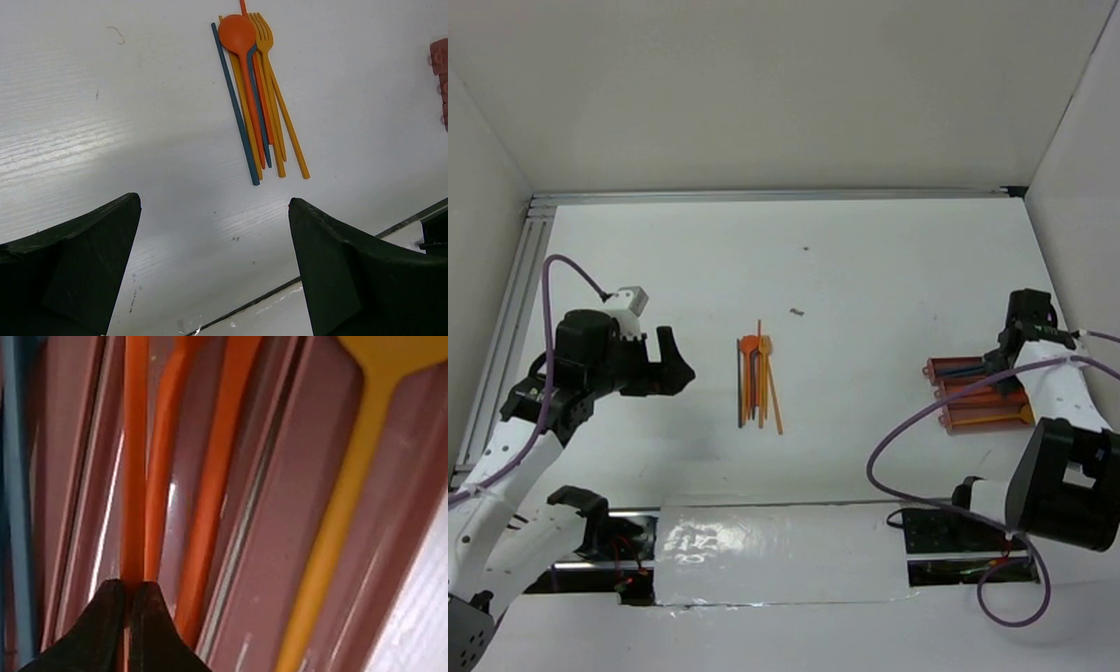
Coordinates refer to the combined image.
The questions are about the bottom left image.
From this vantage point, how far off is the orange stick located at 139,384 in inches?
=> 5.2 in
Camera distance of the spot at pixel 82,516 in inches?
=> 7.2 in
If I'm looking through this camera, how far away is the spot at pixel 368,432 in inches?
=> 6.6 in
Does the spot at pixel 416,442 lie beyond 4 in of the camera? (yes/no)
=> Yes
